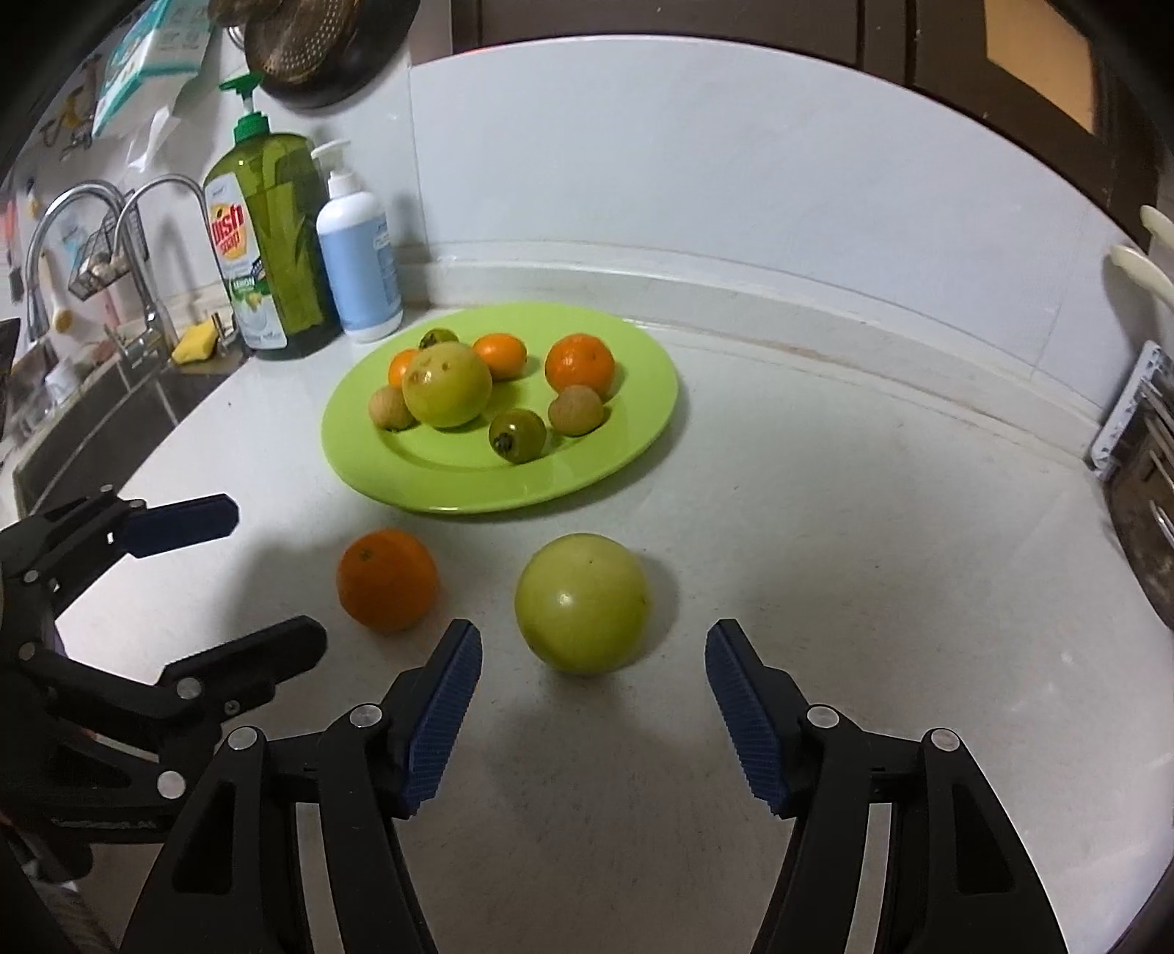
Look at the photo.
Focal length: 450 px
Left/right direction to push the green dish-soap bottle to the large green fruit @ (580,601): right.
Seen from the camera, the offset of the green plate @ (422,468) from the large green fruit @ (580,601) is 3 inches to the left, 2 inches up and 3 inches forward.
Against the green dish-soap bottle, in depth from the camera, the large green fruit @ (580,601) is closer.
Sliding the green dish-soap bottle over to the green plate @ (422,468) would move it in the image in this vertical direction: down.
